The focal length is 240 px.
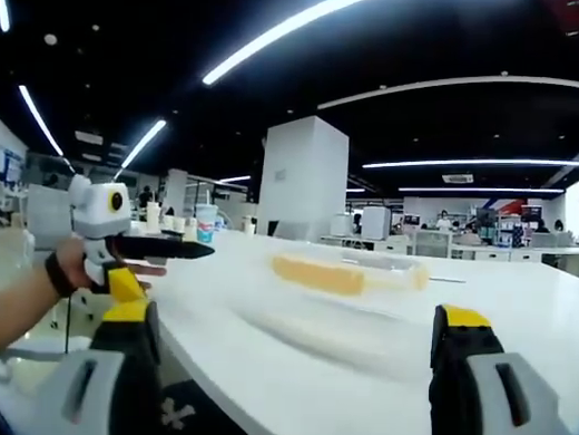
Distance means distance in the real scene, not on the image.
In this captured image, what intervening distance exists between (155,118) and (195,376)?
5.019 m

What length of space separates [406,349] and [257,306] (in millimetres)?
203

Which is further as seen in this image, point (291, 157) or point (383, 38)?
point (291, 157)

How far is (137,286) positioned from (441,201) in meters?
6.196

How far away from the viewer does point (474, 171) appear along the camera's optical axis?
4.283 meters

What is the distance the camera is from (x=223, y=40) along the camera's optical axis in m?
2.082

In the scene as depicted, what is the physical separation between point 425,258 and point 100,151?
716.0 cm

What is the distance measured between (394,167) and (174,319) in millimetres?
5375

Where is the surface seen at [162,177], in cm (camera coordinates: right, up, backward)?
(-353.2, 105.2, -574.8)

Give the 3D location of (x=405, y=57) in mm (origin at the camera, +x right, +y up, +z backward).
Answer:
(1335, 1817, -1983)

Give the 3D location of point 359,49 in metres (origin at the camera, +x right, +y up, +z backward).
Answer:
(0.780, 1.878, -2.063)

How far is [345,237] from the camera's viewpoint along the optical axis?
9.814ft

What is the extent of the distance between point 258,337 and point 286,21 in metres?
2.345

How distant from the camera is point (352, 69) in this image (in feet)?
7.961

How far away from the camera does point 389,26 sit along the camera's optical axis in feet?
5.267

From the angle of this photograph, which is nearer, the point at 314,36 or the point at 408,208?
the point at 314,36

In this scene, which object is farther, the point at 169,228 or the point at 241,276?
the point at 169,228

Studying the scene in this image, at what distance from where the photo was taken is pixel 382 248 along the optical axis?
253.8 cm

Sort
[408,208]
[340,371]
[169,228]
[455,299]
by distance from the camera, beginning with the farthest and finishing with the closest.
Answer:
1. [408,208]
2. [169,228]
3. [455,299]
4. [340,371]

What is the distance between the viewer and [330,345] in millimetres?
210

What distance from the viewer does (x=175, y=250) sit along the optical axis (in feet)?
0.930

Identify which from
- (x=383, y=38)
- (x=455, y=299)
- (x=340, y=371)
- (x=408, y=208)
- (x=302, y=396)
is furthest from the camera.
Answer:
(x=408, y=208)

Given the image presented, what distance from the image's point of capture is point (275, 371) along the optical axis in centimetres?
15.8
